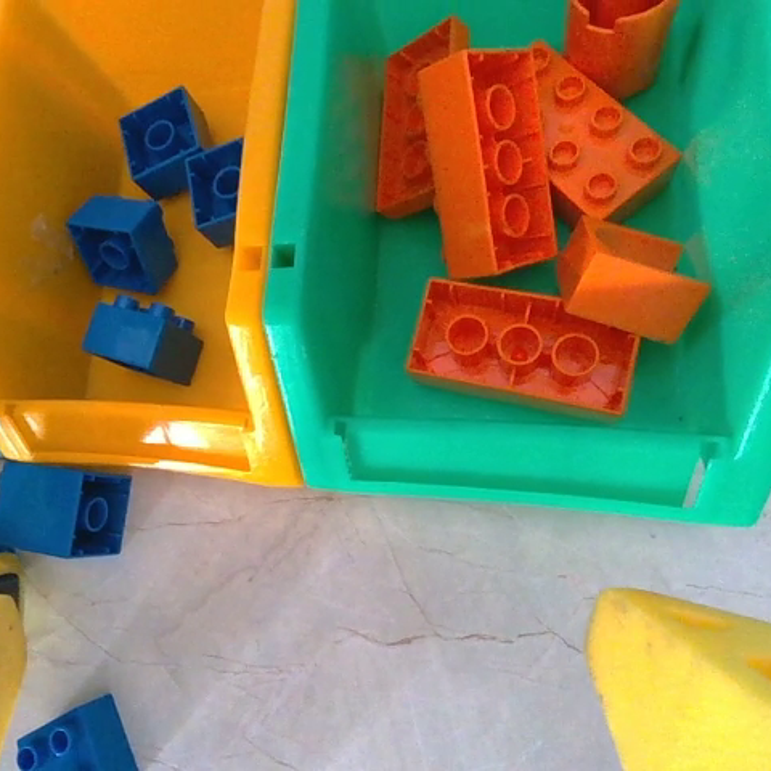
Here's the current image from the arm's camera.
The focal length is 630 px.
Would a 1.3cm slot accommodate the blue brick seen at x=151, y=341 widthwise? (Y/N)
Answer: N
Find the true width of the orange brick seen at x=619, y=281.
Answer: 2.8cm
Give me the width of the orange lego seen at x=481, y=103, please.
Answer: 3.5cm
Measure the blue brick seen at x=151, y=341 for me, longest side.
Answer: 4.2cm
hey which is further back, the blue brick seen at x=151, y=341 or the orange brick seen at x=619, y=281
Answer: The blue brick
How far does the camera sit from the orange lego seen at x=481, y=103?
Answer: 19.3cm
